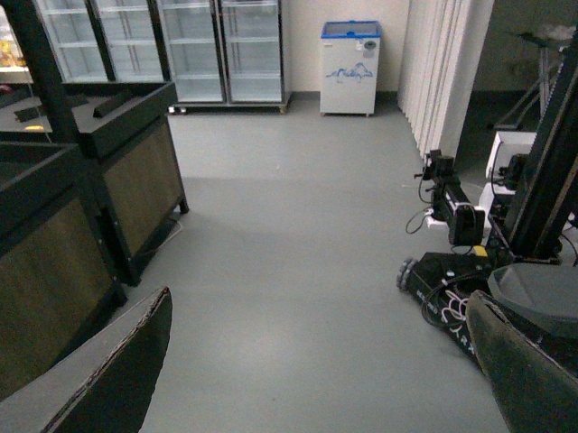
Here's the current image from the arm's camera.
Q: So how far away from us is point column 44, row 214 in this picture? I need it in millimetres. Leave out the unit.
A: 1011
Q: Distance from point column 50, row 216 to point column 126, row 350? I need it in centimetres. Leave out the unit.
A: 115.8
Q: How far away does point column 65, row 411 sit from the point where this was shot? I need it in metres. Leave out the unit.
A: 0.060
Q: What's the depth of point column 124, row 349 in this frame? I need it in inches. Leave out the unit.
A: 3.0
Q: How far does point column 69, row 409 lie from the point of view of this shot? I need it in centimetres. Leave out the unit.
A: 6.1
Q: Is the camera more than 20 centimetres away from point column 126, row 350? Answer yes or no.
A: no
